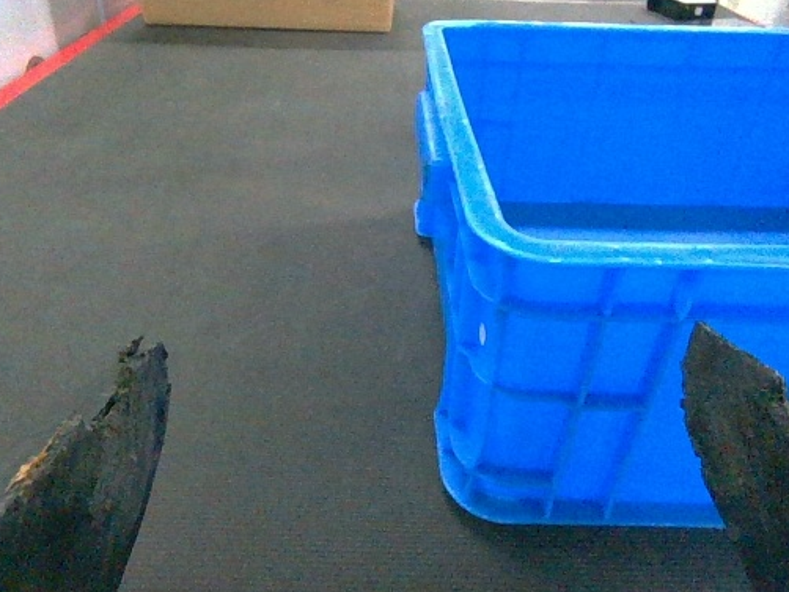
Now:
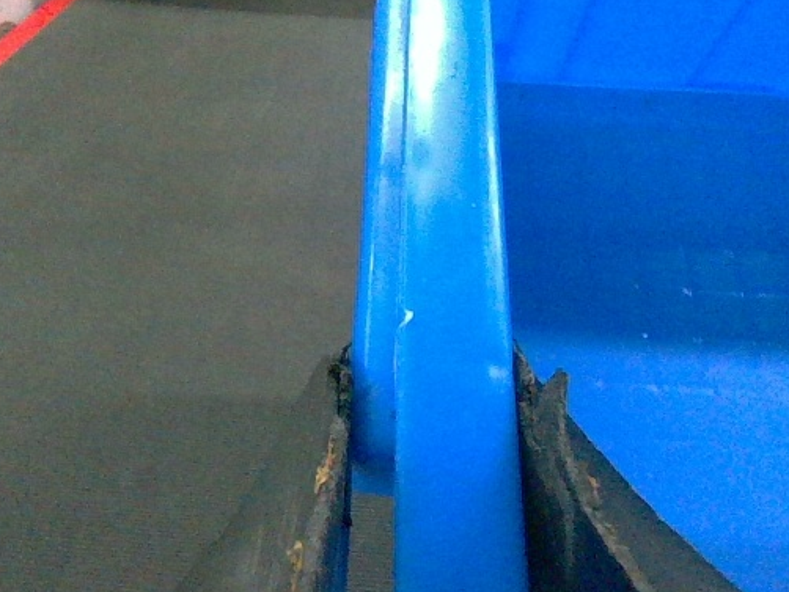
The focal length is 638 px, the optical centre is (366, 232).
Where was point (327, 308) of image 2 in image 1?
[349, 219]
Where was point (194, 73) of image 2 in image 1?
[209, 86]
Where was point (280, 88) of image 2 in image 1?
[287, 94]
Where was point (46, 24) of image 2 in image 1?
[73, 57]
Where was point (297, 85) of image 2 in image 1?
[301, 92]
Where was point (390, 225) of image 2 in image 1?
moved
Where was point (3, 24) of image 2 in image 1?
[34, 57]
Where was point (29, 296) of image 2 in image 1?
[89, 219]
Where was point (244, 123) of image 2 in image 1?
[259, 115]
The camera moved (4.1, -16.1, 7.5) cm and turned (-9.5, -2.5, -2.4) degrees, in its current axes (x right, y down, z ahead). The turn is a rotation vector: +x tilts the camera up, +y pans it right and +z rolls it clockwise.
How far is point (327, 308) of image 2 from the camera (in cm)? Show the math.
Match in image 1: (349, 219)
Lens distortion: small
Without the rotation = (349, 219) rotated by (9.5, 2.5, 2.4) degrees = (380, 112)
Disparity in y = 112 - 308 = -196 px
Pixels from centre = 112 - 232 = -120 px
Depth = (focal length × move down - pixels from centre × move ahead) / disparity = (638 × (-16.1) - (-120) × 7.5) / (-196) = (-10271.8 - (-900)) / (-196) = -9371.8 / (-196) = 47.8 cm
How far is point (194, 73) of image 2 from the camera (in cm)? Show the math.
Match in image 1: (209, 86)
Lens distortion: small
Without the rotation = (209, 86) rotated by (9.5, 2.5, 2.4) degrees = (239, -35)
Disparity in y = -35 - 73 = -108 px
Pixels from centre = -35 - 232 = -267 px
Depth = (focal length × move down - pixels from centre × move ahead) / disparity = (638 × (-16.1) - (-267) × 7.5) / (-108) = (-10271.8 - (-2002.5)) / (-108) = -8269.3 / (-108) = 76.6 cm
